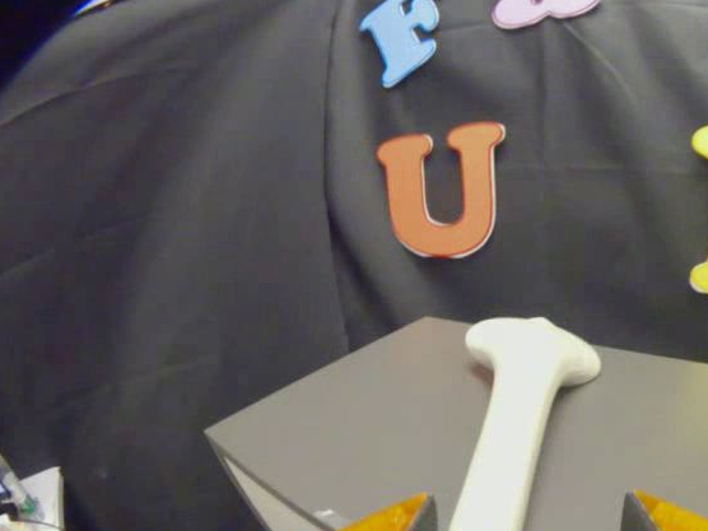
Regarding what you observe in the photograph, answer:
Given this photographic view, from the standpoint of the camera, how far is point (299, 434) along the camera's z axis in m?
0.266

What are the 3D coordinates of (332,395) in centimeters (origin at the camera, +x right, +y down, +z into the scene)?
(-2.2, 11.5, 31.7)

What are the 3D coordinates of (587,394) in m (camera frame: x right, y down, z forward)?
(0.168, 0.108, 0.250)

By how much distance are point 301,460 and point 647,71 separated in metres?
0.720

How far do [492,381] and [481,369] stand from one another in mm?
26

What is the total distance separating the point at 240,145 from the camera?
825mm

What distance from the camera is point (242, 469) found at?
0.242m

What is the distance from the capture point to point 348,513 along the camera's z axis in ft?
0.587

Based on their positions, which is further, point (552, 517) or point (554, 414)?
point (554, 414)

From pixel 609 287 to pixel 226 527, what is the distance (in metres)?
0.983

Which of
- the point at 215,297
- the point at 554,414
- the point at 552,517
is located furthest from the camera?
the point at 215,297

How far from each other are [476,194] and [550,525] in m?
0.655

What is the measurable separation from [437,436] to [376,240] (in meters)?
0.663

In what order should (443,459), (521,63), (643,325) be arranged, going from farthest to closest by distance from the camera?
(521,63) > (643,325) > (443,459)

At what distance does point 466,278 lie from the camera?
0.764m

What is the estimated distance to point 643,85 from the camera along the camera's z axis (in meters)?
0.473

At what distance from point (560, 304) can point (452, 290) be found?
0.220 meters

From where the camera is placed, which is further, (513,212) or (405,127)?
(405,127)

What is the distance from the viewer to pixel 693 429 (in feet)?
0.567

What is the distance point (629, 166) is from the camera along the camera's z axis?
0.518 meters

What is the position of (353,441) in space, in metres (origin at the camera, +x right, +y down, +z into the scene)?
(-0.008, 0.127, 0.247)

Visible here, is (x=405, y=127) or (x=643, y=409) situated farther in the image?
(x=405, y=127)

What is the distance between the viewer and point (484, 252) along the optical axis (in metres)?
0.727
